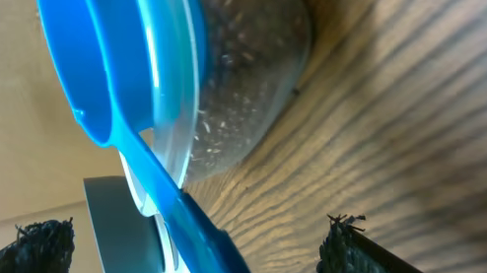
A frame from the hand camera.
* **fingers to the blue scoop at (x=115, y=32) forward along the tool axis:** 42mm.
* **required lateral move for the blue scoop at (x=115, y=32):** Left.
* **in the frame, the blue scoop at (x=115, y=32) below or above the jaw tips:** Above.
